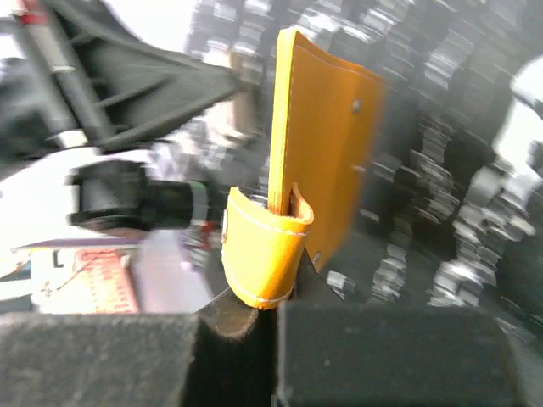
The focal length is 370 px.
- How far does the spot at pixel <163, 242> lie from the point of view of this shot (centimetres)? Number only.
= 68.1
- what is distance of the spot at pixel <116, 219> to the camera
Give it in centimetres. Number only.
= 40.5
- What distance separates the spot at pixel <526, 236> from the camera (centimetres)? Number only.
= 16.6
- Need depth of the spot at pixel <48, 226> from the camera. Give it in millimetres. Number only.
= 427
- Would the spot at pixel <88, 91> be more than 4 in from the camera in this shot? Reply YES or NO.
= YES
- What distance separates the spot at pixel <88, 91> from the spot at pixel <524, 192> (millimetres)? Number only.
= 244
